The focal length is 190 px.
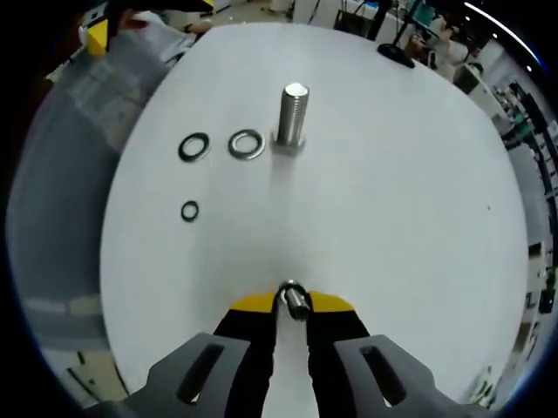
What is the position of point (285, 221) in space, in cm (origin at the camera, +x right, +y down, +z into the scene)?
(-0.1, 0.8, 14.9)

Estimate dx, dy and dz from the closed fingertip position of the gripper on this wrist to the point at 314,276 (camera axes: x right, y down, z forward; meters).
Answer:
(0.018, -0.011, 0.014)

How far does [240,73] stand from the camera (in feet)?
0.66

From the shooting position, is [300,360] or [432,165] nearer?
[300,360]

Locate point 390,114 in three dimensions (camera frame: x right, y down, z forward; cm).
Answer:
(14.3, -13.6, 20.1)

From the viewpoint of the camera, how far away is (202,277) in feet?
0.43

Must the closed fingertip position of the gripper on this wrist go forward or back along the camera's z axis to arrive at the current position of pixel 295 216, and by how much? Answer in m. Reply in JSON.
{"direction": "forward", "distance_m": 0.025}

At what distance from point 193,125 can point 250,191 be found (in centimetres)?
10.8

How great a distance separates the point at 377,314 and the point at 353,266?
5.3 centimetres

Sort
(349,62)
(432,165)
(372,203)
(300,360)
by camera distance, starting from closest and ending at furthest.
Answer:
1. (300,360)
2. (372,203)
3. (432,165)
4. (349,62)

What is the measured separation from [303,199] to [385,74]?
0.32 m

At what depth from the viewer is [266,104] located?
184 mm

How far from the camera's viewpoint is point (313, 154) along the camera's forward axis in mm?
169

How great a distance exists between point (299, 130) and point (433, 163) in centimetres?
19.4

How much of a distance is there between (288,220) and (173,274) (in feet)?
0.36

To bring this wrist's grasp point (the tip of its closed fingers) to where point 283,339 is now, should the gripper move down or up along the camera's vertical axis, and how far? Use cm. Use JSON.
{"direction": "down", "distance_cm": 4.0}

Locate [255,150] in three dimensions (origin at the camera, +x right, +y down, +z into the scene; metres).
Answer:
(-0.030, -0.058, 0.164)

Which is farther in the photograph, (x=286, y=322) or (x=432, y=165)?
(x=432, y=165)

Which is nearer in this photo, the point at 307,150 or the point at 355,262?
the point at 355,262

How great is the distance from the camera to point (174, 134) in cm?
16.5

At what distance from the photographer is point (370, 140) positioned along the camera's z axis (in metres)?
0.18

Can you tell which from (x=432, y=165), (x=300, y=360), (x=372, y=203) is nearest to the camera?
(x=300, y=360)

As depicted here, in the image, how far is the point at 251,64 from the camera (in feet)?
0.68

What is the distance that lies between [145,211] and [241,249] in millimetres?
106

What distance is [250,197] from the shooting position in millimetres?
152

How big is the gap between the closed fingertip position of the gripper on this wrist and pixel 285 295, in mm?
6

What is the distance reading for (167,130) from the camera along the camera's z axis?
16.6cm
